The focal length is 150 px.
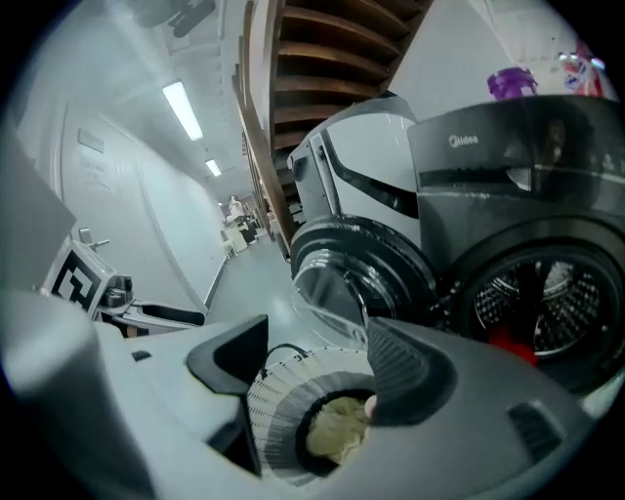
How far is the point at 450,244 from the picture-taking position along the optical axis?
8.80 inches

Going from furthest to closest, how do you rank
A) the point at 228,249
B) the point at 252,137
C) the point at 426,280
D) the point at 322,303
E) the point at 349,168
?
1. the point at 228,249
2. the point at 252,137
3. the point at 349,168
4. the point at 322,303
5. the point at 426,280

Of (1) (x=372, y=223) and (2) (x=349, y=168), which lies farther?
(2) (x=349, y=168)

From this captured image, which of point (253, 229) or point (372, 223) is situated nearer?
point (372, 223)

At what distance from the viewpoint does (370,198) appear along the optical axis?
0.502 m

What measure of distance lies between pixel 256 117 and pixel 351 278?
5.565 feet

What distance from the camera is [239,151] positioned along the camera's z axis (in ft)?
10.620

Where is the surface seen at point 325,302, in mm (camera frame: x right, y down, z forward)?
(21, 135, 346)

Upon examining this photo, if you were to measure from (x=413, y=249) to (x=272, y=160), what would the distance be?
5.042 ft

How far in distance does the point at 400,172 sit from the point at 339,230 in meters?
0.333

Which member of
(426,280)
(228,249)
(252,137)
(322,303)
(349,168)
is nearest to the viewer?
(426,280)

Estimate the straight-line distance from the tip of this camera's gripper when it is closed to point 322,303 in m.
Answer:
0.264

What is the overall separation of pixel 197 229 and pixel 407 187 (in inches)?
131.01

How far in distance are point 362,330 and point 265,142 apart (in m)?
1.627

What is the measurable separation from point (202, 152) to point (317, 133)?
3.657 meters

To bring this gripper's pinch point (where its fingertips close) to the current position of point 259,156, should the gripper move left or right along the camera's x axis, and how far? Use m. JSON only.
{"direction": "left", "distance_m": 0.547}

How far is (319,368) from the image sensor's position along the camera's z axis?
35.6cm

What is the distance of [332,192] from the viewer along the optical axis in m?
0.616

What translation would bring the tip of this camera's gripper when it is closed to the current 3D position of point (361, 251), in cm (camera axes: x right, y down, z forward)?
(10.0, -4.4, 19.2)

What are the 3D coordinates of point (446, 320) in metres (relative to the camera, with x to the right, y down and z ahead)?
(0.319, 0.182, 0.269)

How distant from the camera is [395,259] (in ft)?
0.860

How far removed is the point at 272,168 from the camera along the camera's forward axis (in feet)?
4.268

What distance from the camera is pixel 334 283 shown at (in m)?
0.319

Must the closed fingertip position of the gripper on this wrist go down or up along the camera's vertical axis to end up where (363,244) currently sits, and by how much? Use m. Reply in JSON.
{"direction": "up", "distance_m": 0.058}

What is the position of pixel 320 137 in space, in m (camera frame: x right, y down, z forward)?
(0.015, -0.453, 0.525)

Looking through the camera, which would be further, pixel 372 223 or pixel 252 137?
pixel 252 137

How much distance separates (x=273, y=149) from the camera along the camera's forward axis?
4.065ft
